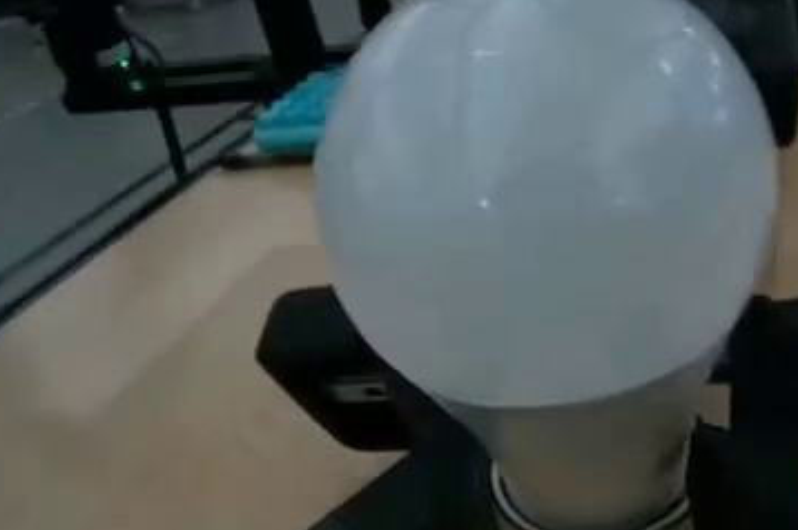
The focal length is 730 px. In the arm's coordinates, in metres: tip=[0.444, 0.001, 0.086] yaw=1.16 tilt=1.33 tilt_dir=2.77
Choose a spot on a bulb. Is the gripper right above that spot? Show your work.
Bulb: pixel (545, 156)
Going straight down, the gripper lands at: (577, 453)
Error right in the image ≈ 0.000 m
Error up in the image ≈ -0.009 m, after correcting for the viewing angle (in raw pixels, the point is above the landing spot)
Image right, in the arm's axes = (cos(yaw), sin(yaw)) = (cos(1.16), sin(1.16)) = (0.399, 0.917)
Image up, in the arm's axes = (-sin(yaw), cos(yaw)) = (-0.917, 0.399)
Move = error right × image right + error up × image up = 0.000 × (0.399, 0.917) + (-0.009) × (-0.917, 0.399) = (0.008, -0.004) m
Goal = tip + move = (0.444, 0.001) + (0.008, -0.004) = (0.452, -0.003) m
Length of the move = √(0.008² + (-0.004)²) = 0.009 m
Lined up (within 0.02 m)? 0.009 < 0.02, so yes
